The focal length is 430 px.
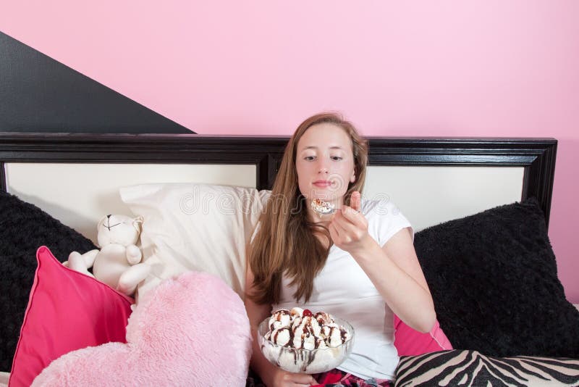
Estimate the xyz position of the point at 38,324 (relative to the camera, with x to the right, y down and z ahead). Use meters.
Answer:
(-0.65, 0.34, 1.12)

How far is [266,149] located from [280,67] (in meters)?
0.34

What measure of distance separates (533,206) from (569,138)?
39 centimetres

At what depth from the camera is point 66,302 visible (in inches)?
44.7

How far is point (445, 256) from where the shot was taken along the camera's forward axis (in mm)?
1528

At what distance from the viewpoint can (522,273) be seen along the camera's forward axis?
1433 mm

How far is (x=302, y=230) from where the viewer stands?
1.43 m

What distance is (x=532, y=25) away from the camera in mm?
1676

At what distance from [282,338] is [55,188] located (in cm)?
121

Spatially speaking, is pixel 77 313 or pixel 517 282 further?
pixel 517 282

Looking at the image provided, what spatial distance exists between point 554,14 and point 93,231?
1993 millimetres

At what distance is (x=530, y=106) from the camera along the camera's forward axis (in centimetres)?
174

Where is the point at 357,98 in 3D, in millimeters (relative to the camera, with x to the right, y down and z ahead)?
(272, -383, 1731)

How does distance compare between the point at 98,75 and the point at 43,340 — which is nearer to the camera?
the point at 43,340

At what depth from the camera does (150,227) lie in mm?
1497

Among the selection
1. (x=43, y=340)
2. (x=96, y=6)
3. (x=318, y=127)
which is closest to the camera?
(x=43, y=340)

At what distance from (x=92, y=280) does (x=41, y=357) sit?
0.22 metres

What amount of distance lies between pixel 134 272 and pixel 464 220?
3.82 feet

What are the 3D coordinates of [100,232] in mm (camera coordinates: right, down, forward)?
(-656, 135, 1499)

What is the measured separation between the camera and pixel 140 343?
1030 mm

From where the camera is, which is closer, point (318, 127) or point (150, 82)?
point (318, 127)

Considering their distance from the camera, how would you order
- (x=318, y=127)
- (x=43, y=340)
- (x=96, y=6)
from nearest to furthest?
(x=43, y=340) → (x=318, y=127) → (x=96, y=6)

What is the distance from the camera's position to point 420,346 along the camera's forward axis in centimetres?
137
